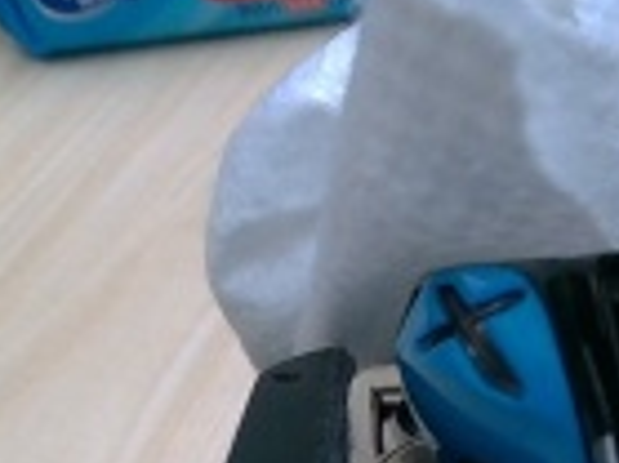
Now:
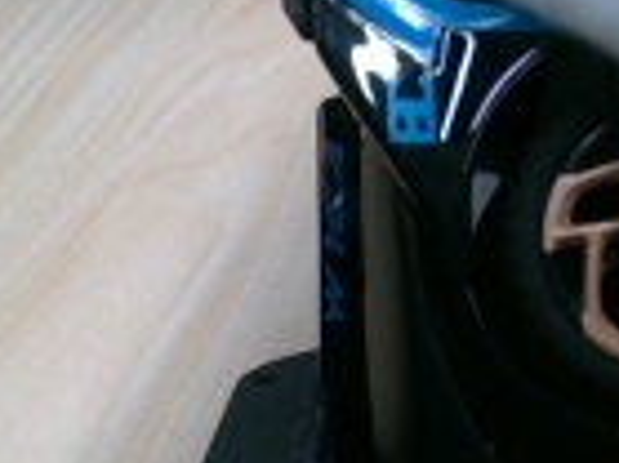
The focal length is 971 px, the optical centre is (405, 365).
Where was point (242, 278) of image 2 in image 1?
hidden
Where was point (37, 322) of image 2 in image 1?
[87, 341]
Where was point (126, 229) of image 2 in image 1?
[159, 269]
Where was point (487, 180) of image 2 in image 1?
moved
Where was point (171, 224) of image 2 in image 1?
[195, 265]
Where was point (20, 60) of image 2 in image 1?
[73, 147]
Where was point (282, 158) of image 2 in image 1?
hidden
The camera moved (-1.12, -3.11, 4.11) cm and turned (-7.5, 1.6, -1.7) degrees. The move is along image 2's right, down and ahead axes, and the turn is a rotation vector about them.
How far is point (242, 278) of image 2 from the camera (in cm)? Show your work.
Match in image 1: hidden, so can't triangulate
Depth by eye: about 20.0 cm
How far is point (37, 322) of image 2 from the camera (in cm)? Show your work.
Match in image 1: (87, 341)
Lens distortion: small
With the camera's turn undone = (87, 341) rotated by (7.5, -1.6, 1.7) degrees = (55, 202)
Disparity in y = 202 - 322 = -120 px
Pixels from centre = 202 - 365 = -163 px
Depth = (focal length * move down - pixels from centre * move ahead) / disparity = (971 * (-3.11) - (-163) * 4.11) / (-120) = (-3019.81 - (-669.93)) / (-120) = -2349.88 / (-120) = 19.6 cm
